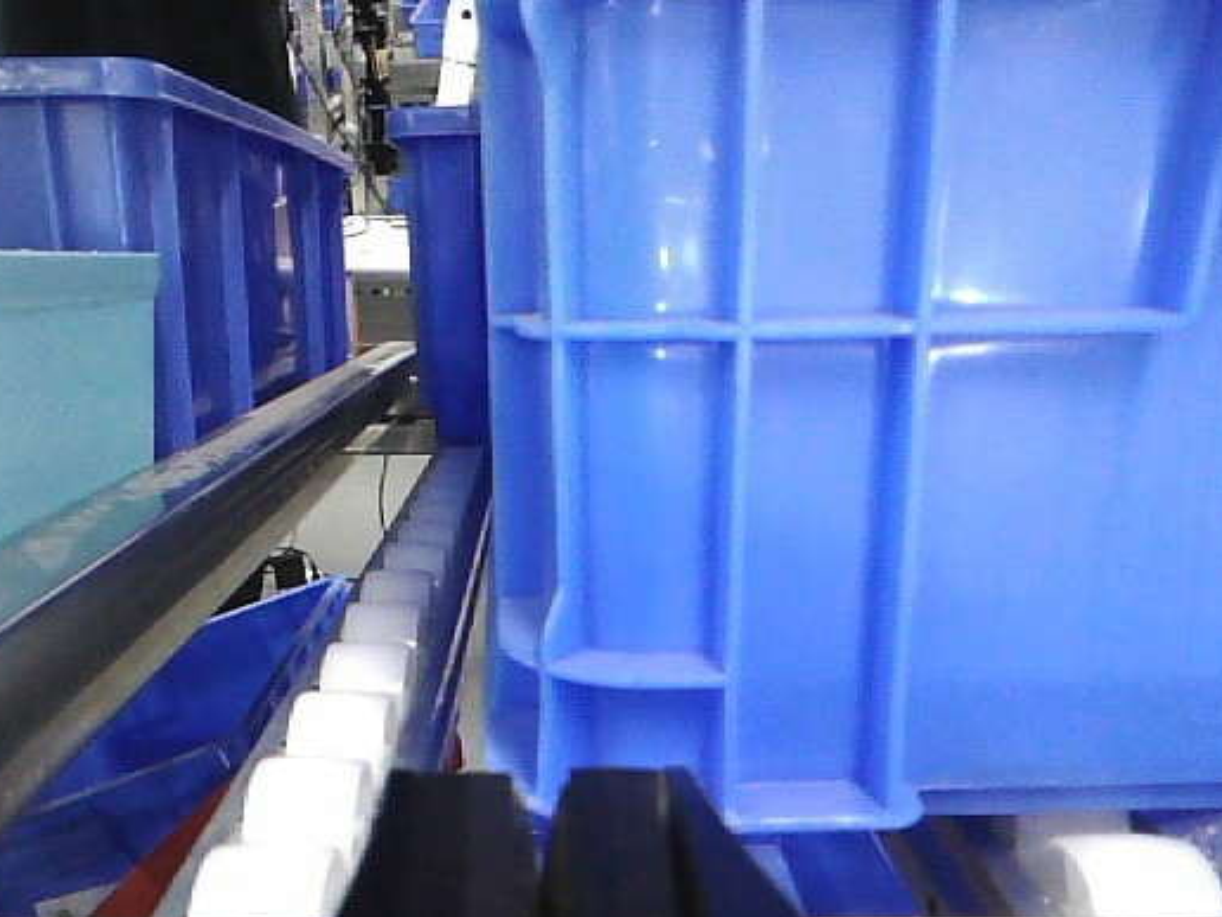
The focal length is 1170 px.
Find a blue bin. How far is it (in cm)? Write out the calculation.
Position in the image: (434, 136)
Endpoints: (433, 106), (446, 440)
Size in the image = sqrt((446 - 433)**2 + (440 - 106)**2) = 334 px
True size ~ 18.5 cm
Distance from the camera = focal length * true size / size in the image = 1170 * 18.5 / 334 = 64.8 cm
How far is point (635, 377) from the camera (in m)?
0.21
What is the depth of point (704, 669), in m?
0.23
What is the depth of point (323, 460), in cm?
62.8
